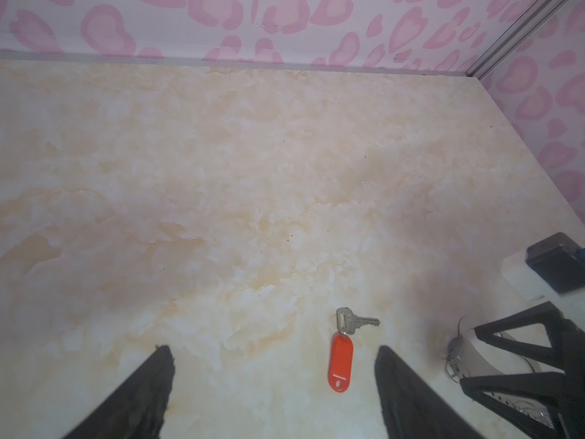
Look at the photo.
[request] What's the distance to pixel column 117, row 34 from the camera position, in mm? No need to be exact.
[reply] 299 mm
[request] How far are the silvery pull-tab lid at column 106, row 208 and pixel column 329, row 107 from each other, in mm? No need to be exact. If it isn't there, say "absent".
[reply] absent
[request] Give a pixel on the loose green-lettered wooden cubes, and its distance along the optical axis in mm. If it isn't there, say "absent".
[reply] absent
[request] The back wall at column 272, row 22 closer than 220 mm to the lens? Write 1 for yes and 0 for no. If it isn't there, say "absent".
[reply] 0
